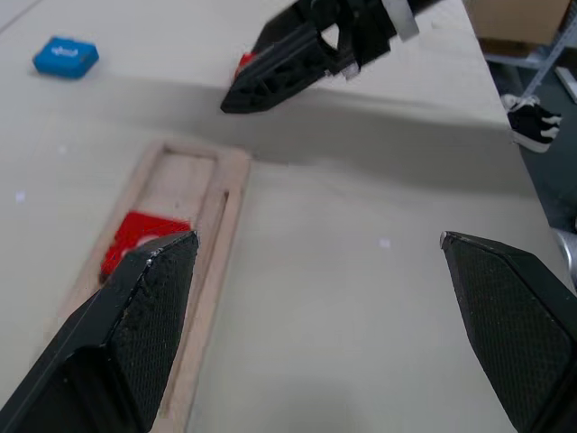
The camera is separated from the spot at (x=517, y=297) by 6.8 centimeters.
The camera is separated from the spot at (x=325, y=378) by 13.0 centimeters.
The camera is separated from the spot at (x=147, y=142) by 20.1 centimeters.
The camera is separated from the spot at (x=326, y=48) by 17.3 centimeters.
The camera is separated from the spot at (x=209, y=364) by 12.9 centimeters.
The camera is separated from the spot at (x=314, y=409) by 12.3 centimeters.
